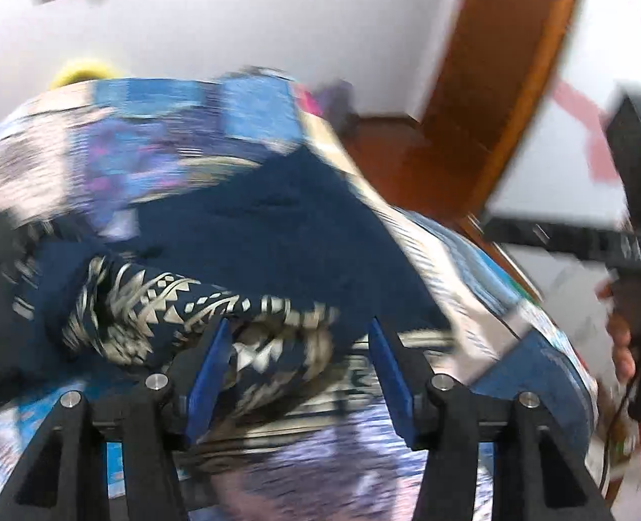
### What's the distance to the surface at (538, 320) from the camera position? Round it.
Roughly 0.32 m.

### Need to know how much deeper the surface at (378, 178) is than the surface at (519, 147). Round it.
Roughly 0.52 m.

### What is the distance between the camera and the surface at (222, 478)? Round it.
Roughly 0.17 m.

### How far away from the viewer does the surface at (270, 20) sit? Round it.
Roughly 1.08 m.

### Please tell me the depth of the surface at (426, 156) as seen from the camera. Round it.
Roughly 1.83 m.

